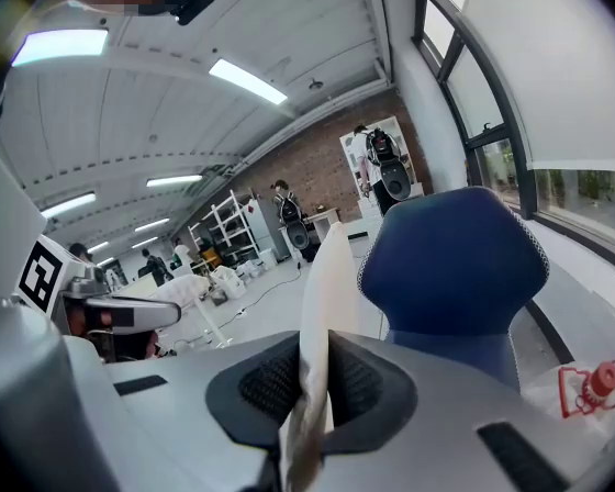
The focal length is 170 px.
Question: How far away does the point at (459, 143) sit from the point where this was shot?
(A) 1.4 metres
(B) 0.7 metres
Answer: (A)

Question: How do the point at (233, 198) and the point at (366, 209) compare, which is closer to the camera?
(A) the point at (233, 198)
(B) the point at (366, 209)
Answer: (B)

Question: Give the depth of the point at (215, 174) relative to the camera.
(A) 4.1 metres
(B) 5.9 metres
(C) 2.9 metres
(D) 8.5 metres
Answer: (A)

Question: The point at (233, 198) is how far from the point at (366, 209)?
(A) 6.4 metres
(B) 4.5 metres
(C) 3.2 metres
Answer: (C)

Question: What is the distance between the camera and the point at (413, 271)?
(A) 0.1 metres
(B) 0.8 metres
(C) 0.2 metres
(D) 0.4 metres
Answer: (D)

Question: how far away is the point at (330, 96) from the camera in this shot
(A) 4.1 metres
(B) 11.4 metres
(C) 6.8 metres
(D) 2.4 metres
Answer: (D)

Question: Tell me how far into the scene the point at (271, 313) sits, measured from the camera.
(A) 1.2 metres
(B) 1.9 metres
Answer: (B)

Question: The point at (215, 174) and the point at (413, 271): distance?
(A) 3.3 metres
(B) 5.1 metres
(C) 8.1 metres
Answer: (B)

